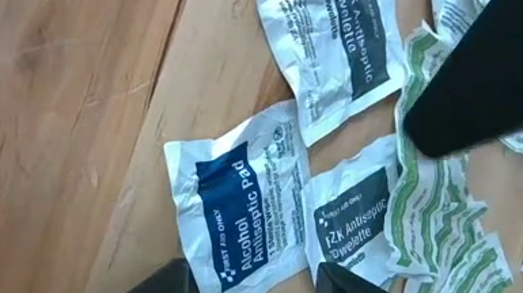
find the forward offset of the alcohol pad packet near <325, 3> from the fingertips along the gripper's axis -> about 27 millimetres
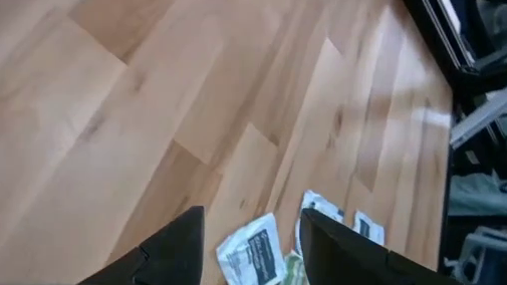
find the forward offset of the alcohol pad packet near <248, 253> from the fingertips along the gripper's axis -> about 93 millimetres
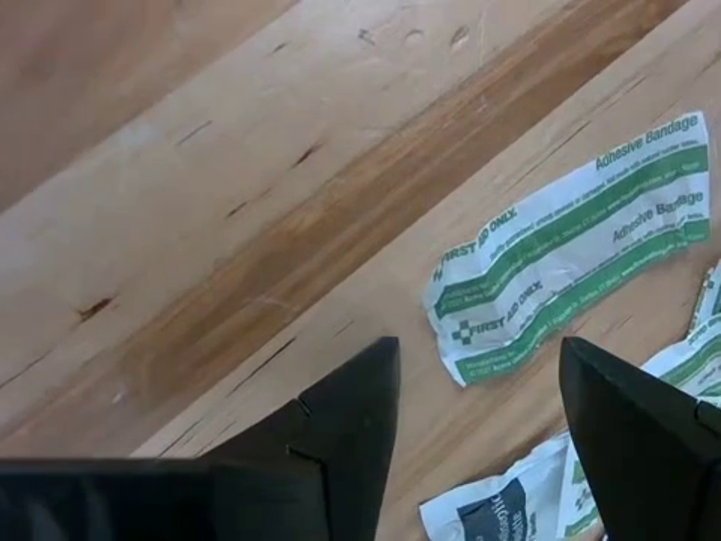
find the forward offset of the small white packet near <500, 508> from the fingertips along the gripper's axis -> about 11 millimetres
